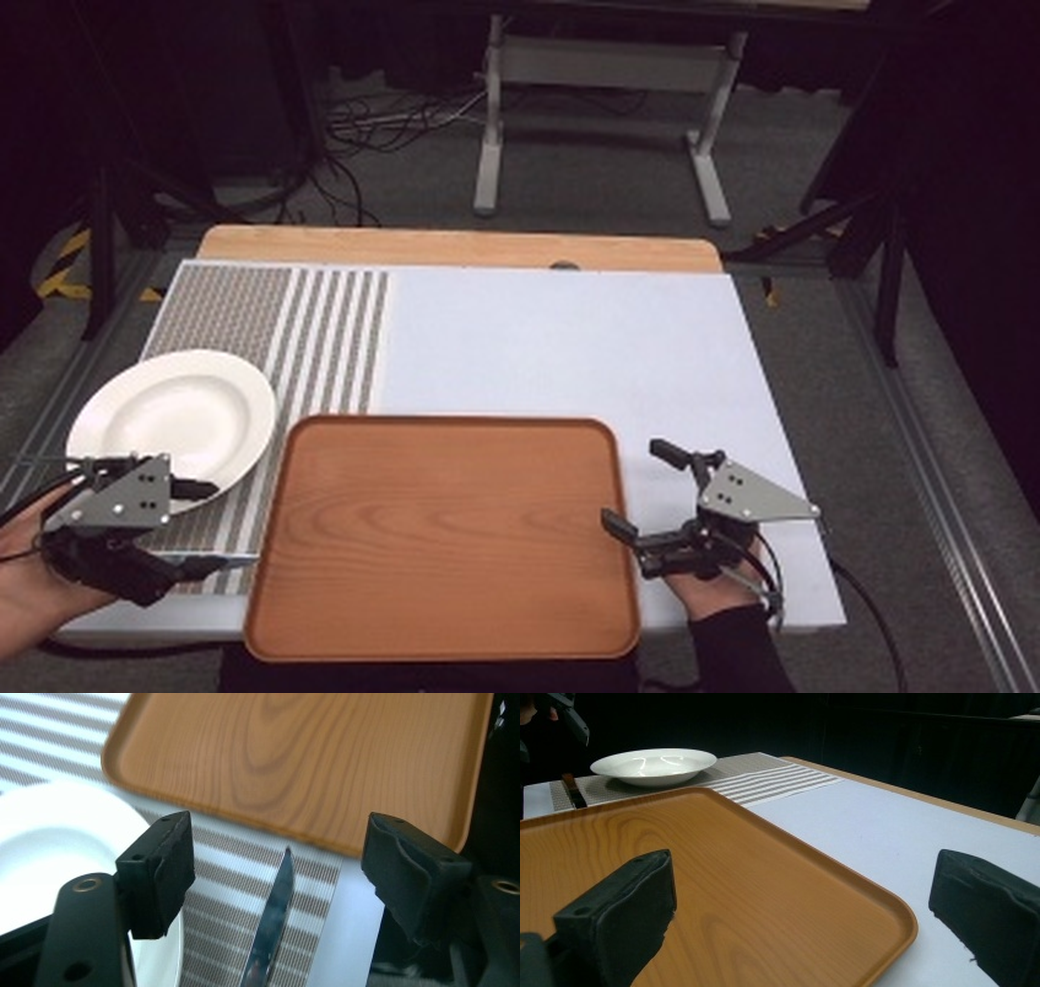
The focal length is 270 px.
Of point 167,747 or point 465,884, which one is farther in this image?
point 167,747

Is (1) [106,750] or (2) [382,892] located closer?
(2) [382,892]

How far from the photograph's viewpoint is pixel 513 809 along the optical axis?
0.174 metres

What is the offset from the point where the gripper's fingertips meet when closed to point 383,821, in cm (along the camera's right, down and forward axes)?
(3.5, -1.3, -1.5)

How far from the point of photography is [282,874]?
17.4 centimetres

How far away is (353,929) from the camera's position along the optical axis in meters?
0.162

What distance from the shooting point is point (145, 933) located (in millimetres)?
76

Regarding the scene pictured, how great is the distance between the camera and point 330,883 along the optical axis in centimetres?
17.1

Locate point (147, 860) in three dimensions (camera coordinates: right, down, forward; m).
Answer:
(-0.030, 0.006, 0.071)

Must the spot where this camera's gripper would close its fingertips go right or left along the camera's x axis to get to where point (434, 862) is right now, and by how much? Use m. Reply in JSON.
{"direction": "right", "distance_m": 0.037}

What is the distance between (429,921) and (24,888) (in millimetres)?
249

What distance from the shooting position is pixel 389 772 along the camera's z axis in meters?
0.185

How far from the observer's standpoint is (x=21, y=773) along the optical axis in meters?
0.232

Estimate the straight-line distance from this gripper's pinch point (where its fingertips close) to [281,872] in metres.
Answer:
0.063

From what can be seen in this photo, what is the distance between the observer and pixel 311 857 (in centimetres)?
17.8

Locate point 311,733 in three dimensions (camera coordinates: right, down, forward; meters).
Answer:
(0.041, -0.080, 0.202)

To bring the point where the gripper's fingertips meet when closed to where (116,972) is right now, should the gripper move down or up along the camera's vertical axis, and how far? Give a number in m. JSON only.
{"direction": "down", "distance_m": 0.017}

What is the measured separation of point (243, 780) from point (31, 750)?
202mm

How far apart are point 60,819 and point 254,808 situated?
0.134m

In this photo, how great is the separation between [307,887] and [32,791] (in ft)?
0.659

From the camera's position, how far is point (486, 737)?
7.36 inches

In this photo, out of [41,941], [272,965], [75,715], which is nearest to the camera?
[41,941]

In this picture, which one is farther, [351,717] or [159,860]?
[351,717]

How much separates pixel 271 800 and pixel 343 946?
10.6 centimetres

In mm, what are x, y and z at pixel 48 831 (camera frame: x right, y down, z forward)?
(-148, -5, 185)

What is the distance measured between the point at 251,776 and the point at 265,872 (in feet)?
0.236

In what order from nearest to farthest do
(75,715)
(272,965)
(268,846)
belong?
1. (272,965)
2. (268,846)
3. (75,715)
